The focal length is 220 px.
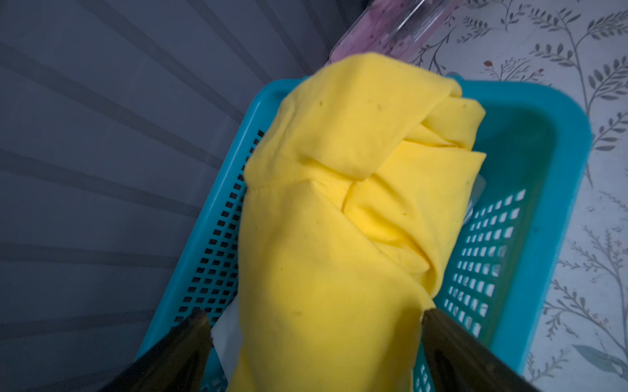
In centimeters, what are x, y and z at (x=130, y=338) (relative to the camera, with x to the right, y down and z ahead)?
(-19.1, 14.0, 22.9)

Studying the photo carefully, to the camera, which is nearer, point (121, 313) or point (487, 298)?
point (487, 298)

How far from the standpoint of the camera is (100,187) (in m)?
0.18

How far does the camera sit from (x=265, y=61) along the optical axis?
0.845ft

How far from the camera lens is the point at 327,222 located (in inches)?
3.69

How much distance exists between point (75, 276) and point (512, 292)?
30.2cm

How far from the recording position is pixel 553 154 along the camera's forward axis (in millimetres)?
108

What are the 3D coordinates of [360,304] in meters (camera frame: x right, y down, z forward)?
(0.020, 0.044, 0.094)

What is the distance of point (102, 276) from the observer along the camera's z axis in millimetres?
196

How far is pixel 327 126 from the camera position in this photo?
4.02 inches

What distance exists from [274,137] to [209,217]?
0.15 metres

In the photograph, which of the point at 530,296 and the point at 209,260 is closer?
the point at 530,296

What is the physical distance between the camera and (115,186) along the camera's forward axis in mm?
186

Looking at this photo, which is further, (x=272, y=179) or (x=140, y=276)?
(x=140, y=276)

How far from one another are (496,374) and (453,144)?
0.324 feet

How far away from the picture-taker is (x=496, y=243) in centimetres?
12.9

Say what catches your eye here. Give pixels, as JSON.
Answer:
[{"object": "yellow shorts", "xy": [340, 203]}]

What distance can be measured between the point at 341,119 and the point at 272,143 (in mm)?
38
